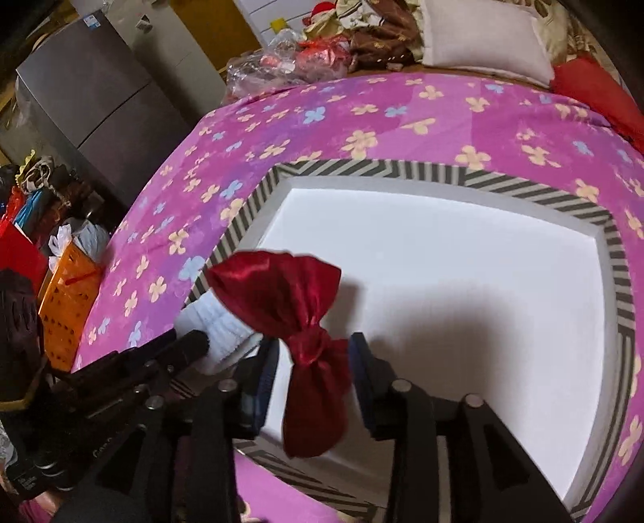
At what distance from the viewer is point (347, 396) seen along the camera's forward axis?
5.44 inches

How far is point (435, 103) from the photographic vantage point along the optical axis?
259 mm

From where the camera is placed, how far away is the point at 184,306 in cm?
18.0

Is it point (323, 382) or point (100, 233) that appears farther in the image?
point (100, 233)

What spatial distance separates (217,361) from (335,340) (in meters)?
0.08

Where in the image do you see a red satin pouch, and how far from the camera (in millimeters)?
[282, 290], 130 millimeters

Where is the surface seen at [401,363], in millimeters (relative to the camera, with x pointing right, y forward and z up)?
(55, 136, -54)

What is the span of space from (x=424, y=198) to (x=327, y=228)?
0.09 m

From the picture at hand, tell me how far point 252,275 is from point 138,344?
0.757 ft

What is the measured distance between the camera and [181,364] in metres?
0.13

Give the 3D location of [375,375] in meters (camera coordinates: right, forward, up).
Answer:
(0.024, 0.085, -0.038)

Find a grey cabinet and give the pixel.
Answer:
[93,93]

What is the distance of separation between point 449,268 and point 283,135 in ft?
1.09

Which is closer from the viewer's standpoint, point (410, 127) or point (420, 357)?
point (420, 357)

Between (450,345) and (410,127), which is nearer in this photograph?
(450,345)

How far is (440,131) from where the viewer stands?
0.21 m

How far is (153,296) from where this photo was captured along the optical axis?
0.907 ft

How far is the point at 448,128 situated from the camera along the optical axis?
21.0 centimetres

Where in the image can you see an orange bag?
(69, 298)

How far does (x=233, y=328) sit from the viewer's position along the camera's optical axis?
0.16 metres
